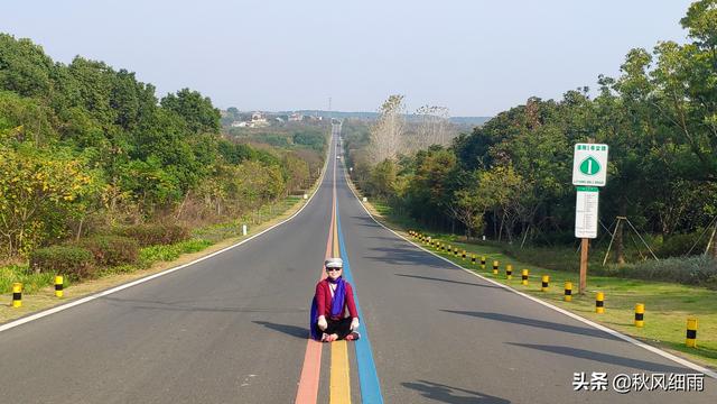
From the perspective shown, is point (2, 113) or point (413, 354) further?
point (2, 113)

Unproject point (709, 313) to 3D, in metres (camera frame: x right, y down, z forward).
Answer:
(7.06, 2.24, 13.68)

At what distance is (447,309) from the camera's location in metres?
12.9

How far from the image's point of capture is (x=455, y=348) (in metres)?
8.79

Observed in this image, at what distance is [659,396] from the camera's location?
22.1 ft

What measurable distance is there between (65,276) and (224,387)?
1097 centimetres

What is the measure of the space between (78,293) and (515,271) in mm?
17032

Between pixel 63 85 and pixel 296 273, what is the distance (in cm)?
4840

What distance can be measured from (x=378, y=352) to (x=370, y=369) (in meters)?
0.95

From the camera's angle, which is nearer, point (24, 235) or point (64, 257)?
point (64, 257)

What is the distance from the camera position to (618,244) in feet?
96.9

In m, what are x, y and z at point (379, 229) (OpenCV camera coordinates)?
(1.78, 2.36, 58.44)

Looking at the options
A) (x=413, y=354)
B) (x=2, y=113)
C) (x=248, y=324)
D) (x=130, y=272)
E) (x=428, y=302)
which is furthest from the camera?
(x=2, y=113)

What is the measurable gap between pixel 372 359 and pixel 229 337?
2.32 meters

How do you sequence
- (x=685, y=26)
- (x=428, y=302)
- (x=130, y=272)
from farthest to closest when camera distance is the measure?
(x=685, y=26)
(x=130, y=272)
(x=428, y=302)

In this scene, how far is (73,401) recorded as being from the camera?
6.03 meters

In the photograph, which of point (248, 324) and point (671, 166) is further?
point (671, 166)

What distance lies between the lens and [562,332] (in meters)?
10.5

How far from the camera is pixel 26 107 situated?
36.2 metres

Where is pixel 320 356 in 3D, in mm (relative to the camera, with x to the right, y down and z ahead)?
(-449, 1842, 8141)

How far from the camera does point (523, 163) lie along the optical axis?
43.6 m

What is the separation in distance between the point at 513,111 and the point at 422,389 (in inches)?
2002

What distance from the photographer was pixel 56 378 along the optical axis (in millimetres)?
6805
